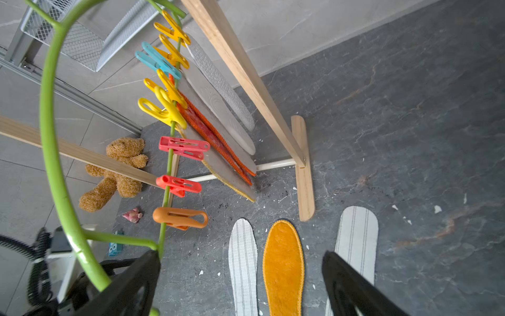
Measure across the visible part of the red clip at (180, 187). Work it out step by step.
Physical span ≈ 4.7 cm
Edges: (156, 182), (200, 192)
Apparent span = √((200 − 156)² + (192 − 182)²) = 45 px
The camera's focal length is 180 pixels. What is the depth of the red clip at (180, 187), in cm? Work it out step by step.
Depth = focal length × physical span / apparent span = 180 × 4.7 / 45 = 18.8 cm
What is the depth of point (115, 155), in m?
0.690
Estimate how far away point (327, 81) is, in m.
0.427
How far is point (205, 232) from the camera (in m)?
0.458
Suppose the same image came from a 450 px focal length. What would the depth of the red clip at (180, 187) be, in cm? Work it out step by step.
Depth = focal length × physical span / apparent span = 450 × 4.7 / 45 = 47.0 cm
